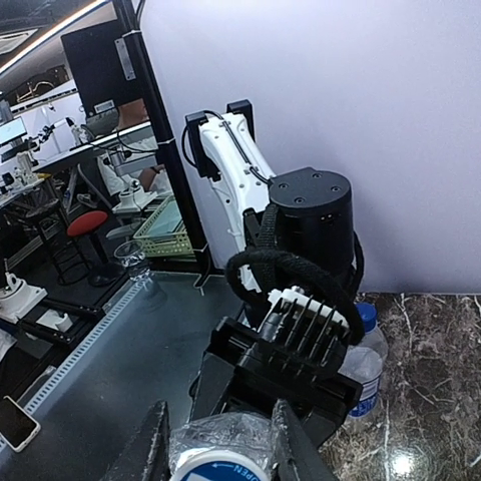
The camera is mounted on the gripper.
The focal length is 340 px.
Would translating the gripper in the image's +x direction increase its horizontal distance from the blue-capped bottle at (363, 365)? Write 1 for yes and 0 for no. 0
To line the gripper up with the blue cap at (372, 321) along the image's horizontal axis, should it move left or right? right
